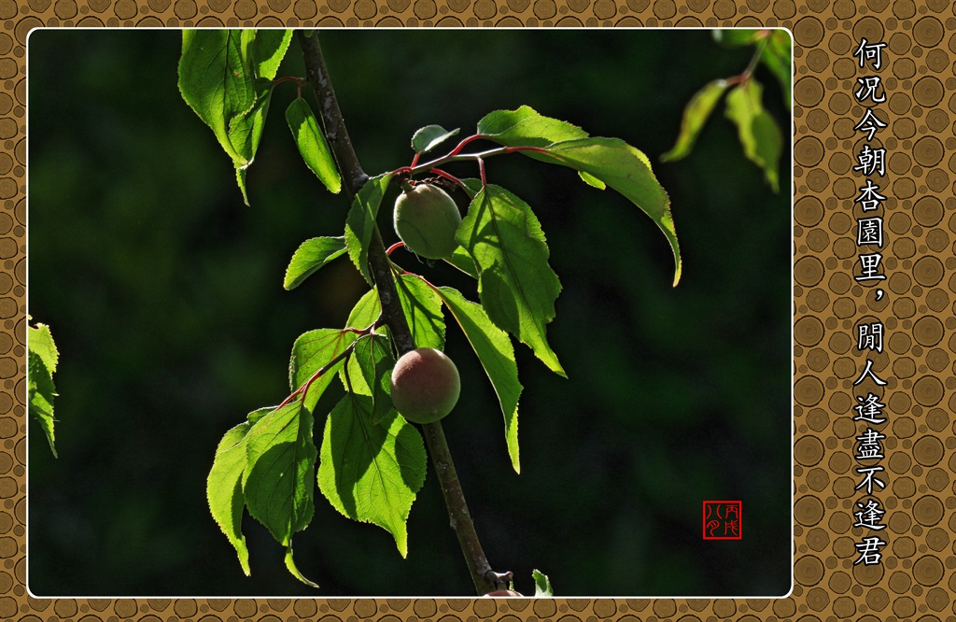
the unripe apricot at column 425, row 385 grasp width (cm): 3
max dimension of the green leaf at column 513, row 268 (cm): 9
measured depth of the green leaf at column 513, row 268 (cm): 58
